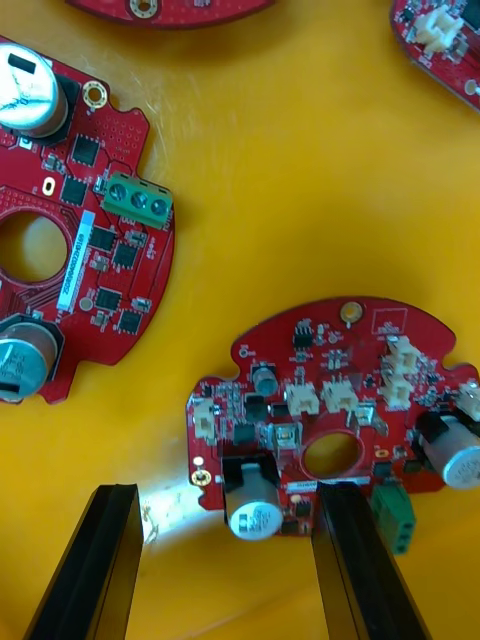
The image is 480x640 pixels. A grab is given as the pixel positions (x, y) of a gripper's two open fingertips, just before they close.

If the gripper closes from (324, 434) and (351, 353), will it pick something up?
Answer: Yes

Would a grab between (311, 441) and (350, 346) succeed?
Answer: Yes

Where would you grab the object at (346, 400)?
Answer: [[285, 436], [320, 342]]

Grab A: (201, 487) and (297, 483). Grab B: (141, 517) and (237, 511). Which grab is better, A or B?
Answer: A

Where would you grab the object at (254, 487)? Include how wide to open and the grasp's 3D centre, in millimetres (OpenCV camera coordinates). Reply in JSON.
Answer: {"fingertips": [[188, 489], [310, 483]], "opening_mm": 38, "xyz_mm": [6, 54, 121]}

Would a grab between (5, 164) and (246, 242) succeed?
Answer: No

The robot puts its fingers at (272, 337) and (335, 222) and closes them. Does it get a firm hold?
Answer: No

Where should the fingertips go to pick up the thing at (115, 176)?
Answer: [[119, 259], [157, 138]]

